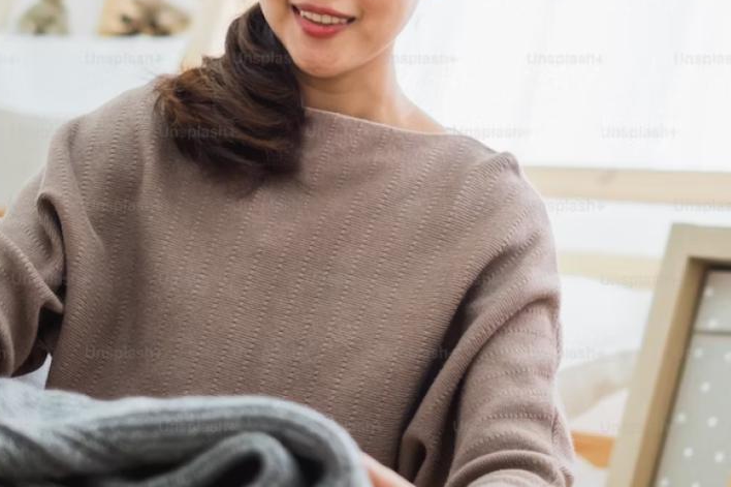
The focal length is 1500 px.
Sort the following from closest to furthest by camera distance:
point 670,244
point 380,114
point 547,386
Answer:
point 547,386 → point 380,114 → point 670,244

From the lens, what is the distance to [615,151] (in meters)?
2.33

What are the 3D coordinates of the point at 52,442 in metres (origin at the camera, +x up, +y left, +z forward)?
(-0.08, 0.12, 0.58)

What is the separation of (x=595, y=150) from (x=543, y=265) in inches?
56.6

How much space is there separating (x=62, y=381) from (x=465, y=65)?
1742 millimetres

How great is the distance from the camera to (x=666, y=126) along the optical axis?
7.46ft

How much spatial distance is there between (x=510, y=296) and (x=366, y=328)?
0.09m

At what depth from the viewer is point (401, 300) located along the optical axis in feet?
3.04

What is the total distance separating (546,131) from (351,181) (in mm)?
1491

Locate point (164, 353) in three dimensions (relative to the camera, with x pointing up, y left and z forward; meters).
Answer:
(-0.07, 0.12, 0.93)

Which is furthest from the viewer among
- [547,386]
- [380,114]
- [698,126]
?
[698,126]

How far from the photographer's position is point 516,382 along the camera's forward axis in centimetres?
86

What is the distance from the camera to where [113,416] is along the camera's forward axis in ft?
1.93

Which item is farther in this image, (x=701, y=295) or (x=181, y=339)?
(x=701, y=295)

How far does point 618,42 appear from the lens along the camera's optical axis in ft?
7.79

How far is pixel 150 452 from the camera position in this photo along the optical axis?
1.91 ft

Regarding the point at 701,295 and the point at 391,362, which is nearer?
the point at 391,362

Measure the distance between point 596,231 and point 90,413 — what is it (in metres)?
1.79

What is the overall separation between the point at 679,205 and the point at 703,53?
0.26m

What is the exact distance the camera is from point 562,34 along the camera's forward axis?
8.05ft

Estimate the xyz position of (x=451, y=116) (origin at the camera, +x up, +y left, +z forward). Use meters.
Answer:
(0.22, -0.15, 2.59)

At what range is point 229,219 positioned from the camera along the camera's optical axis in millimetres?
957

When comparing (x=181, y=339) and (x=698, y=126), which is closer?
(x=181, y=339)
